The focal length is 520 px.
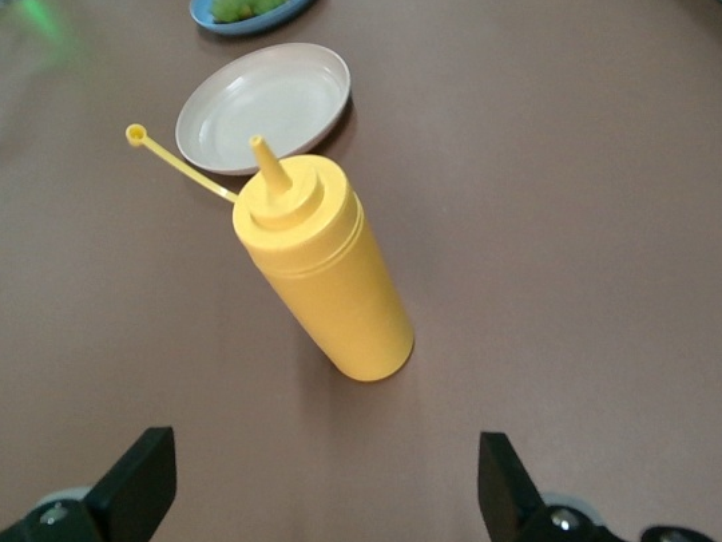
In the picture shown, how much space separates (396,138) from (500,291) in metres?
0.196

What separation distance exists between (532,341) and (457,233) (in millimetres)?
108

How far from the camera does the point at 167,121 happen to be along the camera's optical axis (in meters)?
0.614

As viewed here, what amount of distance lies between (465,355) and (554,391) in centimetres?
6.1

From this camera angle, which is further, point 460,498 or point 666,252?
point 666,252

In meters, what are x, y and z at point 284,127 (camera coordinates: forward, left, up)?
(0.538, 0.080, 0.150)

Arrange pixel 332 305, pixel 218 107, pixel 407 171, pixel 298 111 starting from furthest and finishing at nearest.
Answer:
pixel 218 107, pixel 298 111, pixel 407 171, pixel 332 305

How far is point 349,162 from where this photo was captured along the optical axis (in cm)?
49.2

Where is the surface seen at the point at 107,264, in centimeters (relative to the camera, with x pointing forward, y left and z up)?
(50.5, 24.7, 0.7)

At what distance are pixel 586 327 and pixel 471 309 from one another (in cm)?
7.8

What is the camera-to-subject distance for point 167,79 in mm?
668

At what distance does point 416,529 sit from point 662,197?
294mm

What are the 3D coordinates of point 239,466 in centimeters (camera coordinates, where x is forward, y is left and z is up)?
(35.8, 8.3, -13.4)

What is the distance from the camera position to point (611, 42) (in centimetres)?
48.9

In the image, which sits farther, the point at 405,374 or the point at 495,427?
the point at 405,374

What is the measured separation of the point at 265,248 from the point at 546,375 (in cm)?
20.5

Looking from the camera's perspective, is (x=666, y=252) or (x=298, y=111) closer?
(x=666, y=252)

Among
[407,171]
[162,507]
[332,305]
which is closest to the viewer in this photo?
[162,507]

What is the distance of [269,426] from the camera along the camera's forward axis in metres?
0.368

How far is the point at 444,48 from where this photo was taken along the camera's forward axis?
551 millimetres

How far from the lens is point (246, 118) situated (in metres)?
0.565

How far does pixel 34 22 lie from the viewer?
905mm

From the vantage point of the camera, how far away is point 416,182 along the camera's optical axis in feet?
1.495
